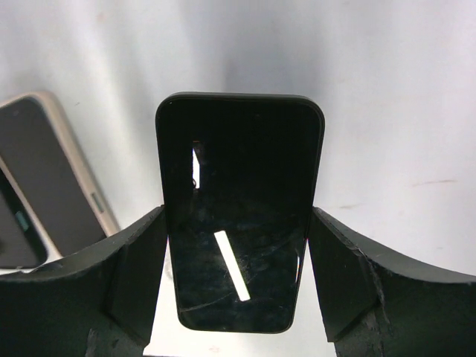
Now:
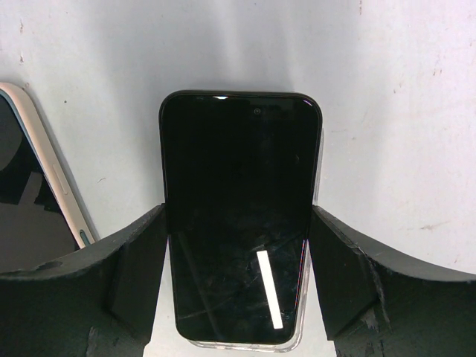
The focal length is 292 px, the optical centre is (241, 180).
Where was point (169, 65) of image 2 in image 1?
[140, 80]
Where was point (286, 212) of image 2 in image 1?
moved
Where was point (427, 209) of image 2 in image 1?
[342, 193]
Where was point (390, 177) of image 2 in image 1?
hidden
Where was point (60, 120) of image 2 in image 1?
[75, 119]
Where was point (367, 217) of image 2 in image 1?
hidden
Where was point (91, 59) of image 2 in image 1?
[90, 76]
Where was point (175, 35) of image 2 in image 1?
[142, 58]
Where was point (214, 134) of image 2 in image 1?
moved
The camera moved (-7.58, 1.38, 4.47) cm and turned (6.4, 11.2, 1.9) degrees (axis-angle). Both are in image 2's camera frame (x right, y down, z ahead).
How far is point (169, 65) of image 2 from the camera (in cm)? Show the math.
Match in image 1: (140, 80)
Lens distortion: small
Without the rotation = (140, 80) rotated by (-6.4, -11.2, -1.9) degrees = (72, 112)
Disparity in x = 72 - 169 = -97 px
Pixels from centre = 72 - 241 = -169 px
Depth = (focal length * move right - pixels from centre * move ahead) / disparity = (292 * (-7.58) - (-169) * 4.47) / (-97) = (-2213.36 - (-755.43)) / (-97) = -1457.93 / (-97) = 15.0 cm
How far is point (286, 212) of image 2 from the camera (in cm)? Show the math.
Match in image 1: it moved, so can't triangulate
Estimated depth: about 14.3 cm
